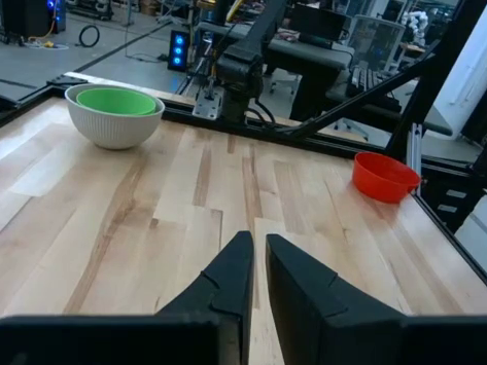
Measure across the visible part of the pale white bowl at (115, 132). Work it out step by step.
Real size ≈ 12.8 cm
Opposite edges: (71, 116), (161, 116)
Apparent size = 161 − 71 = 90 px
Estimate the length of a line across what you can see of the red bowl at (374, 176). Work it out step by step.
Real size ≈ 10.3 cm
Opposite edges: (354, 167), (411, 190)
Apparent size = √((411 − 354)² + (190 − 167)²) = 61 px
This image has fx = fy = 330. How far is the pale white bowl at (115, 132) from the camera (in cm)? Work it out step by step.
Depth = focal length × real size ÷ apparent size = 330 × 12.8 ÷ 90 = 46.9 cm
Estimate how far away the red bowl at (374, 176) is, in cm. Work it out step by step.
Depth = focal length × real size ÷ apparent size = 330 × 10.3 ÷ 61 = 55.7 cm
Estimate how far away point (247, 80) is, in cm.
63.7
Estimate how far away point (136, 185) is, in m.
0.464
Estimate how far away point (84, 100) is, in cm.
53.8
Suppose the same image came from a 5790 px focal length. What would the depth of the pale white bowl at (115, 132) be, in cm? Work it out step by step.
Depth = focal length × real size ÷ apparent size = 5790 × 12.8 ÷ 90 = 823.5 cm
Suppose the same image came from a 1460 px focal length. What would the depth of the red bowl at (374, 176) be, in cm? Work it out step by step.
Depth = focal length × real size ÷ apparent size = 1460 × 10.3 ÷ 61 = 246.5 cm
